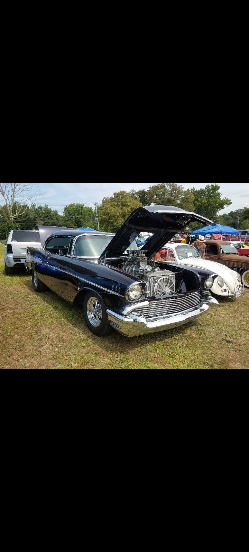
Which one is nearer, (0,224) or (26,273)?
(26,273)

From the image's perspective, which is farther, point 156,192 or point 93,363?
point 156,192

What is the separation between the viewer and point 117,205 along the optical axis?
32.7 metres

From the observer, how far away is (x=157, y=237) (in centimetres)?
420

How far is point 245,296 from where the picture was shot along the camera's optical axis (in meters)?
6.15

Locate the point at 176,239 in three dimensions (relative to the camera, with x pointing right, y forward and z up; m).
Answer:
(4.96, 21.39, 3.49)

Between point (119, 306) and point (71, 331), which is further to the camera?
point (71, 331)

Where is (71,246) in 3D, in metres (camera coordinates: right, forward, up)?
(-1.03, 4.37, 0.58)

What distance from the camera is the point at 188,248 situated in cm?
672

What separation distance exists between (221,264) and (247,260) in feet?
5.44

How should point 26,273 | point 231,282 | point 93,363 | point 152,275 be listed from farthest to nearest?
point 26,273, point 231,282, point 152,275, point 93,363

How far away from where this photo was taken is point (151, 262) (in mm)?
4367

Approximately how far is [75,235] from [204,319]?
2.96 meters

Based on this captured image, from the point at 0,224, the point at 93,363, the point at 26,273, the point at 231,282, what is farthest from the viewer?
the point at 0,224

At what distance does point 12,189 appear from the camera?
2528 centimetres

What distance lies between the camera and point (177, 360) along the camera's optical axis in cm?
286

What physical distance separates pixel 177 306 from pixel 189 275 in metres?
0.96

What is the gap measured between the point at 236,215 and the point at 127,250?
84327 mm

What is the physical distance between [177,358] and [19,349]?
209 cm

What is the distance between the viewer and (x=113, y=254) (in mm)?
4086

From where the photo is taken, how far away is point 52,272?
4562 mm

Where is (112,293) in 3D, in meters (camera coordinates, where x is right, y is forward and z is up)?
(-0.15, 2.94, -0.23)

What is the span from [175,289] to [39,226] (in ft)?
18.3
